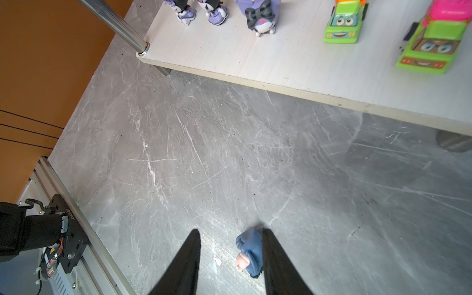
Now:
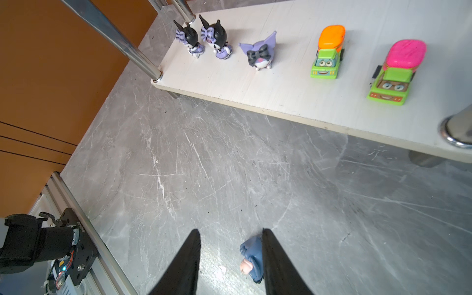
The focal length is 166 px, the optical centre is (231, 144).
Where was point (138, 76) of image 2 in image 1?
[125, 51]
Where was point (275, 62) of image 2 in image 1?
[280, 26]
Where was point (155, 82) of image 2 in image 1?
[140, 56]
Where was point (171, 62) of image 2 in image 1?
[159, 31]
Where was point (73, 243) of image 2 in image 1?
[62, 231]
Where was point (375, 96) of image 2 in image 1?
[408, 62]
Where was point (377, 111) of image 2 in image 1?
[408, 82]
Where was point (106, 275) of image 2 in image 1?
[97, 264]
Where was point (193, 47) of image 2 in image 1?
[182, 11]
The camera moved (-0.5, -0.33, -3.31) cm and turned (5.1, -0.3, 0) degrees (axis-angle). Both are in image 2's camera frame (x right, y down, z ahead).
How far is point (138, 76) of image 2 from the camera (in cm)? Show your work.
Same point in image 1: (125, 51)
Lens distortion: small, but non-square pixels can throw off triangulation
Depth by eye: about 55.9 cm
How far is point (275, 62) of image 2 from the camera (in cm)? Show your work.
Same point in image 1: (280, 26)
Lens distortion: small, but non-square pixels can throw off triangulation
Depth by eye: about 25.4 cm
